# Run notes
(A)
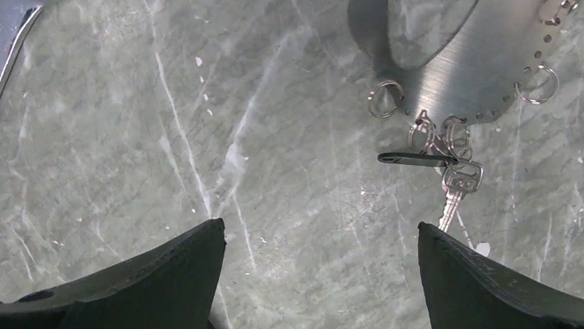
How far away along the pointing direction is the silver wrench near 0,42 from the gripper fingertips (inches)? 4.5
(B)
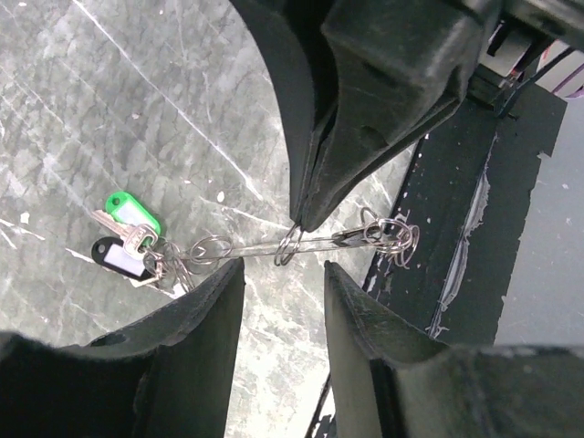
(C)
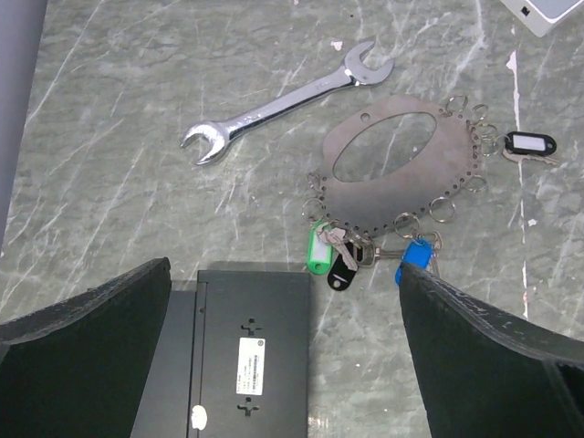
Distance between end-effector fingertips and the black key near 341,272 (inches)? 8.7
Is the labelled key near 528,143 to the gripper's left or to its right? right
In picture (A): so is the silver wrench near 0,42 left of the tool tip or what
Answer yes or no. Yes
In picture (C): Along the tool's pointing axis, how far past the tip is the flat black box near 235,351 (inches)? 1.7
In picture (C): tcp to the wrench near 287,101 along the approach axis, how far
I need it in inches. 10.3
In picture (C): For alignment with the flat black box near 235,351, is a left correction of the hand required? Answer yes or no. Yes
